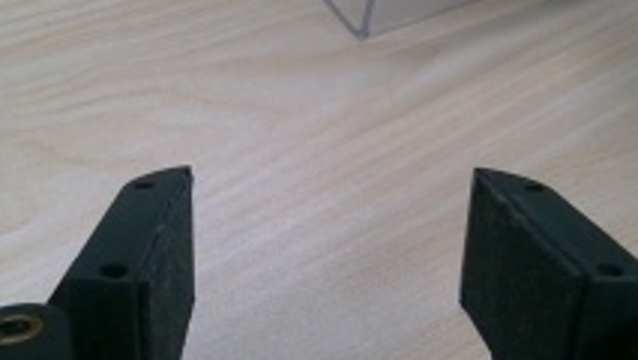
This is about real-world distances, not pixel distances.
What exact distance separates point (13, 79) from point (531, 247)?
0.484 feet

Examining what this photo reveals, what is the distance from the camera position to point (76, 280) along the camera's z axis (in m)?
0.073

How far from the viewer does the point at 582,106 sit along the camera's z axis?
0.200 metres

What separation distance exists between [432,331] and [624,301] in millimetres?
74

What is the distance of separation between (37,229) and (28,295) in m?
0.017

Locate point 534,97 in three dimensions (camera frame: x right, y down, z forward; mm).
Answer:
(64, -24, 199)

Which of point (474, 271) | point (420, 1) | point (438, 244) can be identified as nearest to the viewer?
point (474, 271)

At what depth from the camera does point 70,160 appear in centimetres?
16.2

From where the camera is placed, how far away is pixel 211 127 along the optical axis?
0.175 metres

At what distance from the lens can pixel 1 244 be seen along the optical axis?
145 mm

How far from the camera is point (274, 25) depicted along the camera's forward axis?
20.3 centimetres

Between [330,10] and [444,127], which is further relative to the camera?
[330,10]

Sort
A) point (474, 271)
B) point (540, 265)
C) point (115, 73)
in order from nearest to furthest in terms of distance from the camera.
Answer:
point (540, 265) → point (474, 271) → point (115, 73)

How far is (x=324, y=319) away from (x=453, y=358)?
3.0 cm

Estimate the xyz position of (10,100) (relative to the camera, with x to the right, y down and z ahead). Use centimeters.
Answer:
(-8.3, -2.1, 17.1)

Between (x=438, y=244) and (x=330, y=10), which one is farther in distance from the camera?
(x=330, y=10)

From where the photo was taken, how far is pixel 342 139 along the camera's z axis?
179mm

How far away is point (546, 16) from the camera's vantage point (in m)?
0.223

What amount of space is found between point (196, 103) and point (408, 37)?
72mm

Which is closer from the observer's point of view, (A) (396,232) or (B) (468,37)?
(A) (396,232)

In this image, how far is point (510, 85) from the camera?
201 millimetres

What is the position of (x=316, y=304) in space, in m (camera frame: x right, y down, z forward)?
(-0.001, 0.029, 0.148)
